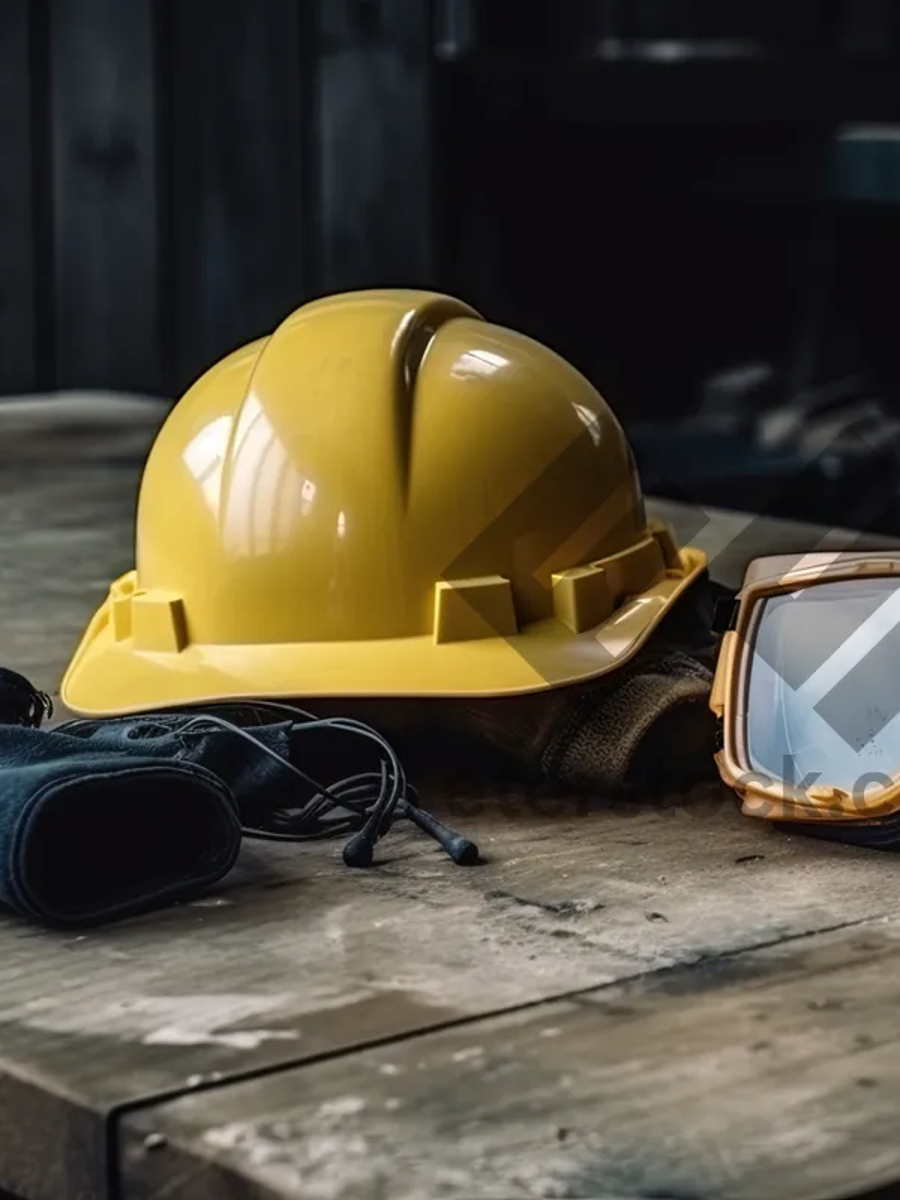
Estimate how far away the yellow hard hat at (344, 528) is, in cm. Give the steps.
Endpoints: (109, 589), (705, 564)
Physical size ≈ 21.8 cm
Size in pixels = sqrt((705 - 109)^2 + (589 - 564)^2) = 597 px
Focal length ≈ 4770 px
Depth = focal length * physical size / size in pixels = 4770 * 21.8 / 597 = 174.2 cm
